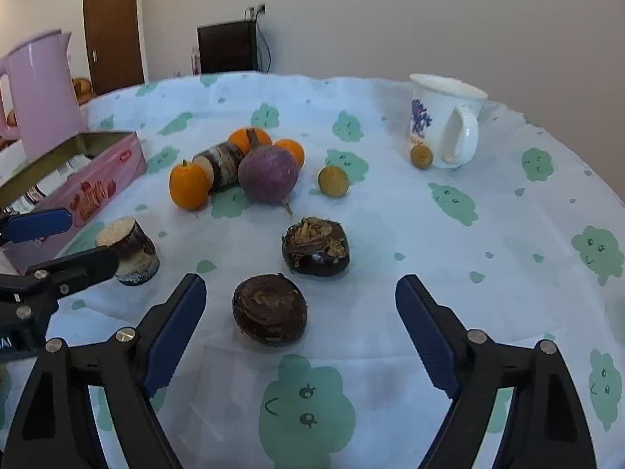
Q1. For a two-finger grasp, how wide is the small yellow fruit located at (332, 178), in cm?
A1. ~2.7 centimetres

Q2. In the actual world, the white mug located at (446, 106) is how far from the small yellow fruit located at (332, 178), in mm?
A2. ~152 millimetres

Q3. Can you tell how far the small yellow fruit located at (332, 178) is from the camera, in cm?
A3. ~24.3 centimetres

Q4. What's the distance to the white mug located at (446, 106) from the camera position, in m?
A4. ~0.257 metres

